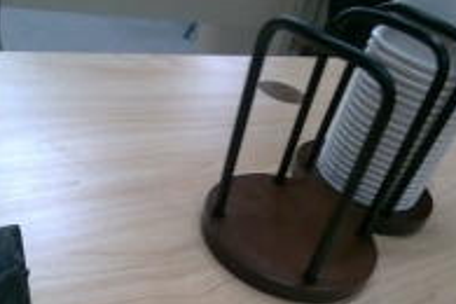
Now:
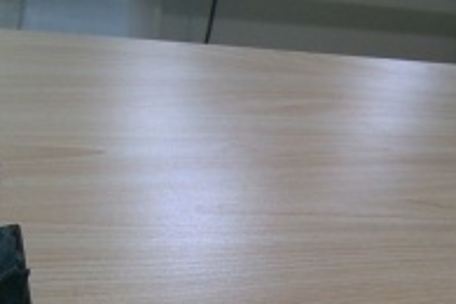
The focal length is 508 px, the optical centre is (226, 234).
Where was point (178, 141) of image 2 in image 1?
out of view
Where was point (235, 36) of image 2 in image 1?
[29, 0]
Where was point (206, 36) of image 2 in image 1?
out of view
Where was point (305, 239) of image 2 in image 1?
out of view
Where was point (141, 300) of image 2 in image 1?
out of view
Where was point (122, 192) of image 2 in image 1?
out of view
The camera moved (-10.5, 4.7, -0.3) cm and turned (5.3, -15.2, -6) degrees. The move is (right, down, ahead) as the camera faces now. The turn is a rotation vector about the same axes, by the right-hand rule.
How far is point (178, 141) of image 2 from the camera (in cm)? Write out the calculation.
In image 1: out of view, so can't triangulate
Depth by eye ≈ 27.9 cm
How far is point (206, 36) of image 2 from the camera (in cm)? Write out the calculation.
In image 1: out of view, so can't triangulate
Depth by eye ≈ 148.8 cm
